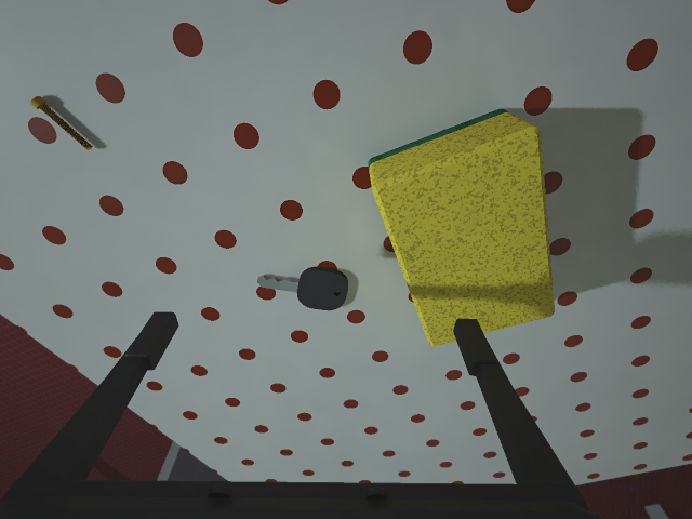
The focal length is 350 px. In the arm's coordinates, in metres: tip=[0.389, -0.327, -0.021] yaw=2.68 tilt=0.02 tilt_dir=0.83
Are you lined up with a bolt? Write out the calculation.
Bolt: at (51, 114)
Where the gripper would land: (324, 248)
Gap right in the picture ≈ -0.111 m
Gap up in the picture ≈ 0.062 m
Picture right, in the arm's axes = (cos(yaw), sin(yaw)) = (cos(2.68), sin(2.68)) = (-0.895, 0.445)
Picture up, in the arm's axes = (-sin(yaw), cos(yaw)) = (-0.445, -0.895)
Move = gap right · picture right + gap up · picture up = -0.111 · (-0.895, 0.445) + 0.062 · (-0.445, -0.895) = (0.072, -0.105) m
Goal = tip + move = (0.389, -0.327) + (0.072, -0.105) = (0.461, -0.432) m
Distance to move = √(0.072² + (-0.105)²) = 0.127 m
Lined up (within 0.02 m)? 0.127 ≥ 0.02, so no
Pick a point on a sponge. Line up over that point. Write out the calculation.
Sponge: at (469, 224)
Where the gripper would land: (324, 248)
Gap right in the picture ≈ 0.059 m
Gap up in the picture ≈ 0.034 m
Picture right, in the arm's axes = (cos(yaw), sin(yaw)) = (cos(2.68), sin(2.68)) = (-0.895, 0.445)
Picture up, in the arm's axes = (-sin(yaw), cos(yaw)) = (-0.445, -0.895)
Move = gap right · picture right + gap up · picture up = 0.059 · (-0.895, 0.445) + 0.034 · (-0.445, -0.895) = (-0.068, -0.004) m
Goal = tip + move = (0.389, -0.327) + (-0.068, -0.004) = (0.321, -0.331) m
Distance to move = √((-0.068)² + (-0.004)²) = 0.068 m
Lined up to begin with (within 0.02 m)? 0.068 ≥ 0.02, so no
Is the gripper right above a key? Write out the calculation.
Key: at (314, 287)
Where the gripper would land: (324, 248)
Gap right in the picture ≈ -0.005 m
Gap up in the picture ≈ -0.023 m
Picture right, in the arm's axes = (cos(yaw), sin(yaw)) = (cos(2.68), sin(2.68)) = (-0.895, 0.445)
Picture up, in the arm's axes = (-sin(yaw), cos(yaw)) = (-0.445, -0.895)
Move = gap right · picture right + gap up · picture up = -0.005 · (-0.895, 0.445) + (-0.023) · (-0.445, -0.895) = (0.015, 0.018) m
Goal = tip + move = (0.389, -0.327) + (0.015, 0.018) = (0.404, -0.309) m
Distance to move = √(0.015² + 0.018²) = 0.023 m
Lined up (within 0.02 m)? 0.023 ≥ 0.02, so no
